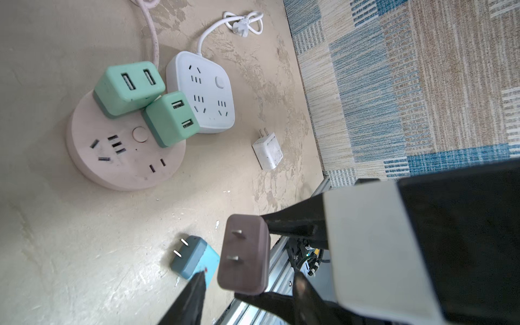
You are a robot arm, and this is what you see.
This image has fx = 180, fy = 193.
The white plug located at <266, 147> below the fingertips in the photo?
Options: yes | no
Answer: no
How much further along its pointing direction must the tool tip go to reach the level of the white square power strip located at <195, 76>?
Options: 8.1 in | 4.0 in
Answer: 8.1 in
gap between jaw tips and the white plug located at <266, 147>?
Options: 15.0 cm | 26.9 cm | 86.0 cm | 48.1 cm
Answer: 26.9 cm
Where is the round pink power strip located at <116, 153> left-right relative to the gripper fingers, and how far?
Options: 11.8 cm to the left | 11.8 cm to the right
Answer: 11.8 cm to the left
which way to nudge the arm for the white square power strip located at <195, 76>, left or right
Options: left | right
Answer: left
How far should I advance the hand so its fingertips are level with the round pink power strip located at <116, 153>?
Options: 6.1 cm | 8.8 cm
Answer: 8.8 cm
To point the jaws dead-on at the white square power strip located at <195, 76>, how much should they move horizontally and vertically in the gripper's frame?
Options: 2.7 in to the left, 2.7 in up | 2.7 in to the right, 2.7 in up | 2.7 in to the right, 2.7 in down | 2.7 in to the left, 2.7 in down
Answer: 2.7 in to the left, 2.7 in up
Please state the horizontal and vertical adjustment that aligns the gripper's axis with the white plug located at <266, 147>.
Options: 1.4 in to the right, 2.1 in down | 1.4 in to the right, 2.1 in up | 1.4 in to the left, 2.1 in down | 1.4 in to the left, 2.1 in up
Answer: 1.4 in to the right, 2.1 in down
